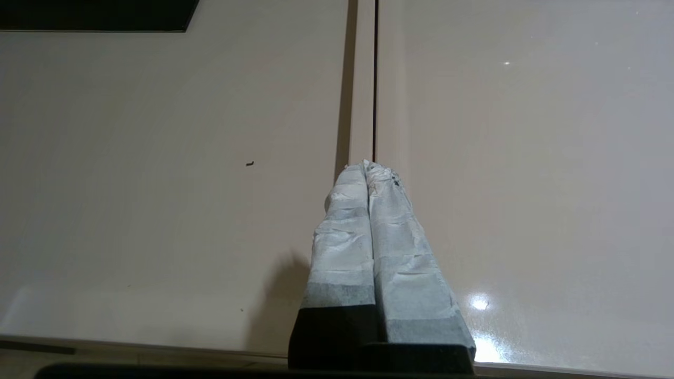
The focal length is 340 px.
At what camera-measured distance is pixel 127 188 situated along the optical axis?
26.7cm

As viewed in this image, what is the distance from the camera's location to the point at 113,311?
0.224m

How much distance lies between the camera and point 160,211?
0.841ft

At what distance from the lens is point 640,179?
0.248 meters

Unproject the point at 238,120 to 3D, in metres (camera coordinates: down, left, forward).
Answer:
(-0.061, 0.087, 0.293)

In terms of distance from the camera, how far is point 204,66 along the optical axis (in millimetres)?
324

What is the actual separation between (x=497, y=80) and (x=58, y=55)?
42.5cm

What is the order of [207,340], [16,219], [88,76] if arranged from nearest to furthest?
[207,340] → [16,219] → [88,76]

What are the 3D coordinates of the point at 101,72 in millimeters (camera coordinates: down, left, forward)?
(-114, 229, 324)

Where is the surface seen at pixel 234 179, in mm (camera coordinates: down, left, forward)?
(-8, 82, 266)

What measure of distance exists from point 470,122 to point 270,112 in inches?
6.64

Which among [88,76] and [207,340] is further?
[88,76]

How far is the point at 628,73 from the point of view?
0.963ft

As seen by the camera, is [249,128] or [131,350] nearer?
[131,350]

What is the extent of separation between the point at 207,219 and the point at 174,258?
3.5 cm

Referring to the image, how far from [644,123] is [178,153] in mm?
380

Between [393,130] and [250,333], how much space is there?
18.3 centimetres

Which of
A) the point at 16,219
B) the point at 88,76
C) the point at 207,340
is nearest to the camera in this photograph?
the point at 207,340

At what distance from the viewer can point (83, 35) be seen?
34.7 cm

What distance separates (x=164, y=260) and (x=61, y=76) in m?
0.231

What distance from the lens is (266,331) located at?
21.4cm

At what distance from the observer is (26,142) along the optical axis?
0.952 ft
